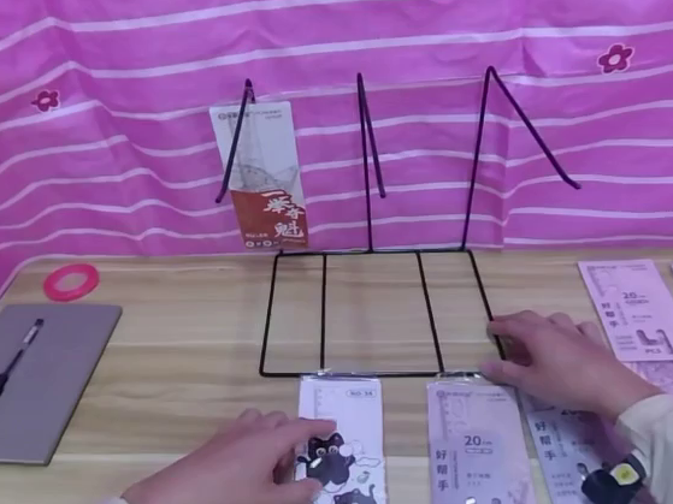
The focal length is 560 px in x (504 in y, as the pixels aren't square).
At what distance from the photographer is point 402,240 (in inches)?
28.91

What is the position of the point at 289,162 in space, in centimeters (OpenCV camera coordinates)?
(-5.0, -10.5, 58.7)

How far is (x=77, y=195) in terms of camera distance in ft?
2.230

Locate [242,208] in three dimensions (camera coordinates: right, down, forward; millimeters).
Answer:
(-108, -56, 634)

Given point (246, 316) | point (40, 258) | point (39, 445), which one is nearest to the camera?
point (39, 445)

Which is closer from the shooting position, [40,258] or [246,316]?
[246,316]

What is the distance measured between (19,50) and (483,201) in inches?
20.85

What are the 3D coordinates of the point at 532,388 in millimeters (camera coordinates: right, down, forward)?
(174, 134, 523)

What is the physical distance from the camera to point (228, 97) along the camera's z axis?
0.543 meters

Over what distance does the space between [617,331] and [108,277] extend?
2.001 feet

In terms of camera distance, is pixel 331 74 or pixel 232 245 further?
pixel 232 245

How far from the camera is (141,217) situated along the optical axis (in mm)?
703

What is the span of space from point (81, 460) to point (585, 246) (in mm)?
628

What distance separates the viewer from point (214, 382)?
0.588m

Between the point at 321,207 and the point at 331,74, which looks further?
the point at 321,207

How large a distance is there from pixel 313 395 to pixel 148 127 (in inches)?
13.78

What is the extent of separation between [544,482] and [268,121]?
439 mm

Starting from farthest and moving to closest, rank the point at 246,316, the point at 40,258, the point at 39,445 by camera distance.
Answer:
the point at 40,258 > the point at 246,316 > the point at 39,445

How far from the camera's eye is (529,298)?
0.672 meters

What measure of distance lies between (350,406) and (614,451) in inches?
9.00

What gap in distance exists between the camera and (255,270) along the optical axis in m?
0.723

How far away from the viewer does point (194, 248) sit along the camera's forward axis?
2.407 ft

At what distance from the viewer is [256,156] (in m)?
0.583
